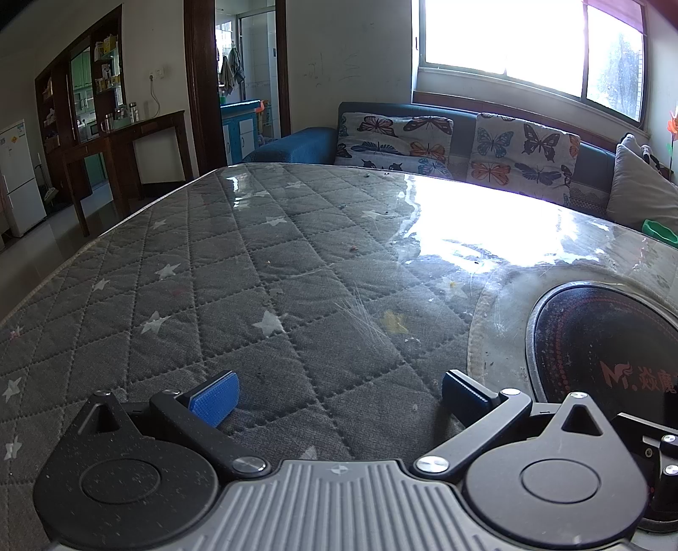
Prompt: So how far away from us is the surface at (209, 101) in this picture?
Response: 197.5cm.

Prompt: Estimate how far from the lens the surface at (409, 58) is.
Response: 138.8cm.

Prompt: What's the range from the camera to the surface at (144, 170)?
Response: 231.3cm.

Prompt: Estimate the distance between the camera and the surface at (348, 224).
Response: 31.1cm.

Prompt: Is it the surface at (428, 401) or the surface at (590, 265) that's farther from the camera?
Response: The surface at (590, 265).

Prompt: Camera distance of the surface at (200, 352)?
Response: 17.8cm.

